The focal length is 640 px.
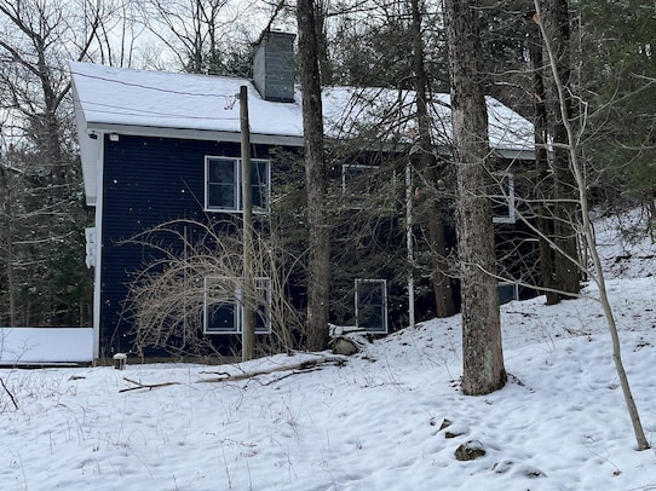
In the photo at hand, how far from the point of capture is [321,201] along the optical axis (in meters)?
10.3

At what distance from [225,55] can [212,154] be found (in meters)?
10.7

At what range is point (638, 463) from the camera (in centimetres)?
433

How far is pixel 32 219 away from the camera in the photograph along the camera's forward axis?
23.0 meters

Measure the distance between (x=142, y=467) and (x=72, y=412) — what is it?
81.8 inches

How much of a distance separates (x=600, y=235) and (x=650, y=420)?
61.9ft

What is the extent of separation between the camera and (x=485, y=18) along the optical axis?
10838mm

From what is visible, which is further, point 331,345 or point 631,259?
point 631,259

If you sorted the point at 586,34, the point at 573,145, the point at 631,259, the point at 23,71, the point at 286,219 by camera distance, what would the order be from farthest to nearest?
the point at 23,71 > the point at 631,259 > the point at 286,219 > the point at 586,34 > the point at 573,145

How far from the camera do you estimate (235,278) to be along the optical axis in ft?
30.6

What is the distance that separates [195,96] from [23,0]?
15.3 metres

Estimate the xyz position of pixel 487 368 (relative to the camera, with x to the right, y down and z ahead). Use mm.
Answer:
(1549, 1195, 6214)

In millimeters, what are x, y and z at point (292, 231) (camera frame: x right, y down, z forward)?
(-677, -264, 12127)

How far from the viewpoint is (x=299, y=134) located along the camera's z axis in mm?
14053

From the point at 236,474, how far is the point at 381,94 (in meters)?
9.46

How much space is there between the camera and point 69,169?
79.1ft

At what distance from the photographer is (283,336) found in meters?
9.66

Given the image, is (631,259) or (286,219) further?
(631,259)

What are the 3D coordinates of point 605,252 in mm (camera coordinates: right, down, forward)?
(8970, 215, 20623)

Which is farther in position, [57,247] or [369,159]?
[57,247]

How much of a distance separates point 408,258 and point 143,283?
536 cm

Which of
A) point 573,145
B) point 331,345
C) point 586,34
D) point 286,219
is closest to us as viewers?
point 573,145

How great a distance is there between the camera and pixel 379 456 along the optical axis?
5.20 m
